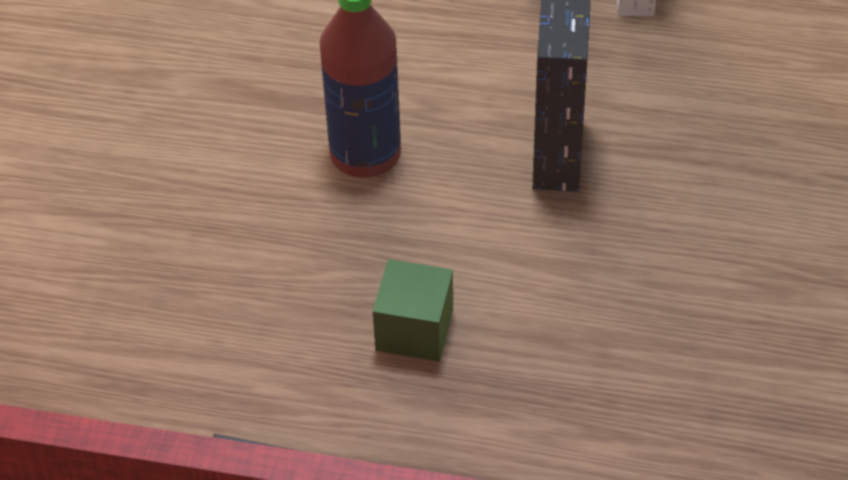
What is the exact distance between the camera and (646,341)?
5.464 ft

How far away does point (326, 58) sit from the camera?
1686 millimetres

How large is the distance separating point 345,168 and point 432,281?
200 millimetres

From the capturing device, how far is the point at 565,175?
1757 mm

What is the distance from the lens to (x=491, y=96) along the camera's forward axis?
1.85m

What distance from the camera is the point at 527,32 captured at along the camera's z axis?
6.261 feet

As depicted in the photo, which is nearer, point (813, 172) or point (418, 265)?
point (418, 265)

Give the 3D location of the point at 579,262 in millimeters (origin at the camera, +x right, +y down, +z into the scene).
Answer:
(141, 20, 1722)

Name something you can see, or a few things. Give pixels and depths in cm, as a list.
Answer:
- box [560,94]: 167.3 cm

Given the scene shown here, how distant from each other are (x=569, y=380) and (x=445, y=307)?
12.5 centimetres

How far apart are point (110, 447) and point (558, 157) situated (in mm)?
811

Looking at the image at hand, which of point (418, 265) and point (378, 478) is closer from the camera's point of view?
point (378, 478)

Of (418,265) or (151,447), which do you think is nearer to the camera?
(151,447)

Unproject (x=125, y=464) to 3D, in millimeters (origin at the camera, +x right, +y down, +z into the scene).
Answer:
(-159, 119, 1007)

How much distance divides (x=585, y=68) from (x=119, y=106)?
487mm

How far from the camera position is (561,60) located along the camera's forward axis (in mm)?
1640

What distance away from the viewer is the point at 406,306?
1622 mm

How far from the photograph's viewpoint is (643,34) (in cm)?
190.3
